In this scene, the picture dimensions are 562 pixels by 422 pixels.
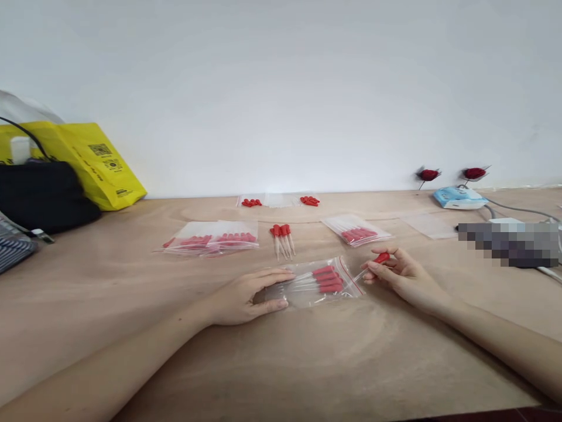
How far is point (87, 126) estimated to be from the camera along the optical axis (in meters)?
0.528

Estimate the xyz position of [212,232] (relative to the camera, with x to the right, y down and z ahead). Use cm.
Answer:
(-15.3, 6.4, 43.0)

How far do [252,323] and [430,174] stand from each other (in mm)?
748

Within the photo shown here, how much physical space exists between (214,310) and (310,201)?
17.10 inches

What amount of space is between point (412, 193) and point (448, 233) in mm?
296

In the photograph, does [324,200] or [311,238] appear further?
[324,200]

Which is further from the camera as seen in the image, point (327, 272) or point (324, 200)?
point (324, 200)

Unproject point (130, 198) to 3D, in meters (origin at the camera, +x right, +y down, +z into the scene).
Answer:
(-0.493, -0.056, 0.649)

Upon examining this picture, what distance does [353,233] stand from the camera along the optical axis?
0.390m

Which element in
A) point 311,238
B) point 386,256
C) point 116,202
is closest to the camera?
point 386,256

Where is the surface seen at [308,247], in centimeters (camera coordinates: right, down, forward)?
(6.0, 10.2, 38.6)

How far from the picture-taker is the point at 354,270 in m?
0.312

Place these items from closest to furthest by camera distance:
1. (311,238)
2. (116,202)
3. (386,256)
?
(386,256) < (311,238) < (116,202)

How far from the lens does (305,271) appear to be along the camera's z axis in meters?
0.324

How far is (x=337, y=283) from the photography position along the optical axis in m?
0.285

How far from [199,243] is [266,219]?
180 millimetres

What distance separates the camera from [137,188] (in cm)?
66.3

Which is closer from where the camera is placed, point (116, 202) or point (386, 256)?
point (386, 256)

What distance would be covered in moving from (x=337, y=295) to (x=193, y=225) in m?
0.378

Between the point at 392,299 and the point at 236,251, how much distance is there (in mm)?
291

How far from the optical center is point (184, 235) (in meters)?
0.425

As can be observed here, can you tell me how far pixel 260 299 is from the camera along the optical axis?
0.919 ft

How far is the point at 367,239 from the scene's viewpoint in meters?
0.364
